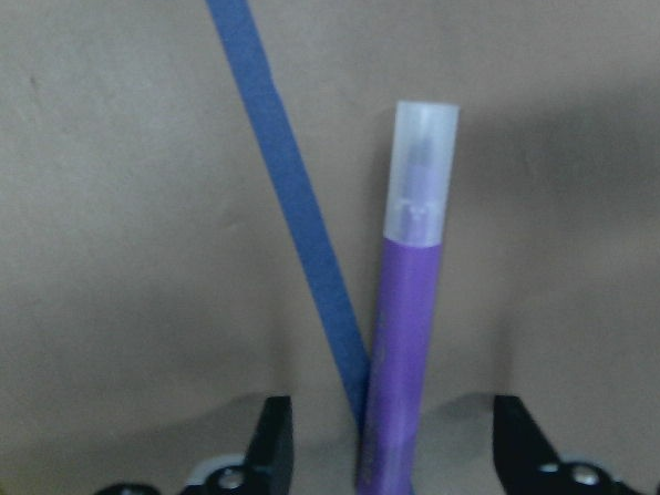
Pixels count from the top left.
Work out how far left or right the pen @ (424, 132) is from the claw. In cm, please.
right 0.5 cm
